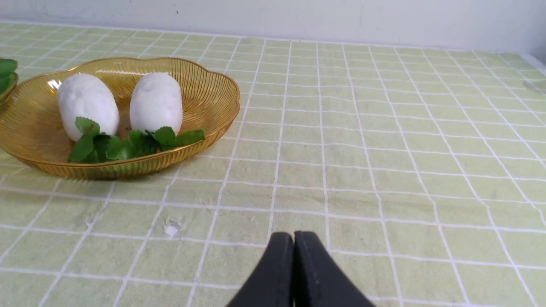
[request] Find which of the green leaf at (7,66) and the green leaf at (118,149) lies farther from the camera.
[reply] green leaf at (7,66)
